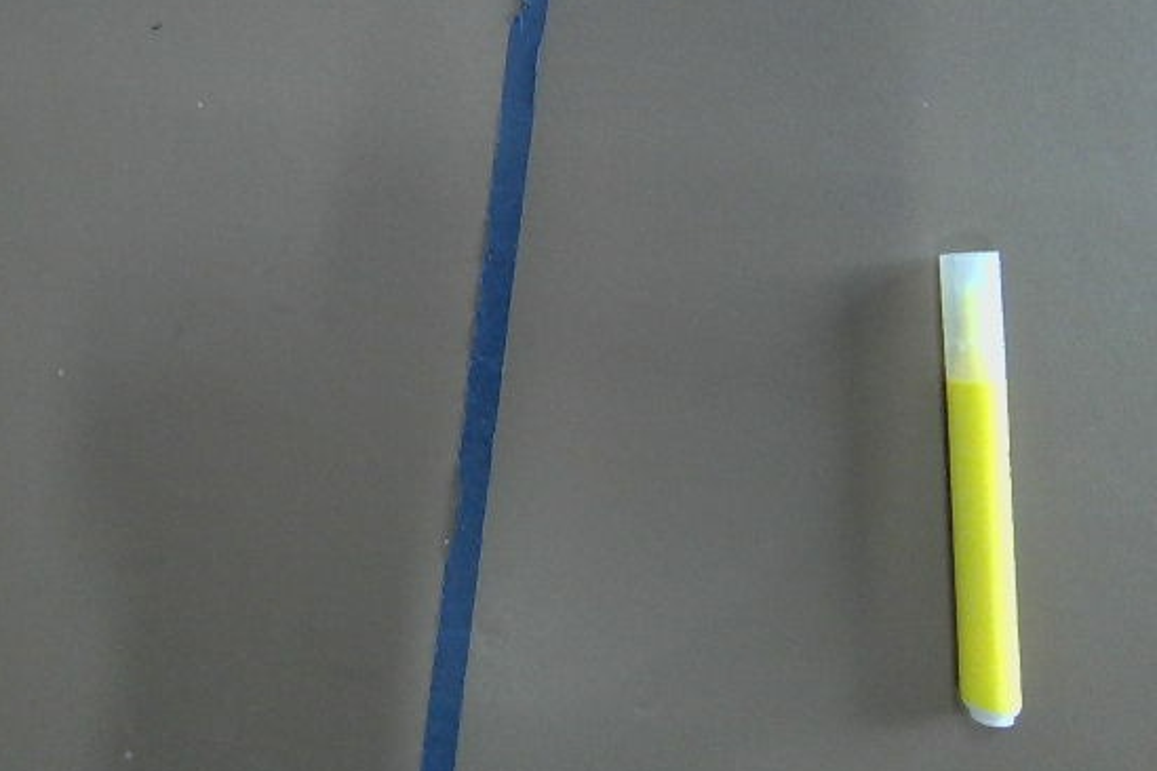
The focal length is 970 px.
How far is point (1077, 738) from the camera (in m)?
0.282
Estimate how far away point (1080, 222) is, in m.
0.280
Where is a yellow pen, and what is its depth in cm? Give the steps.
Pixel: (972, 277)
Endpoints: (969, 254), (992, 726)
Apparent size = sqrt((992 - 969)^2 + (726 - 254)^2) = 473 px
True size: about 13.4 cm
Depth = focal length * true size / apparent size = 970 * 13.4 / 473 = 27.5 cm
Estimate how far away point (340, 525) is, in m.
0.291
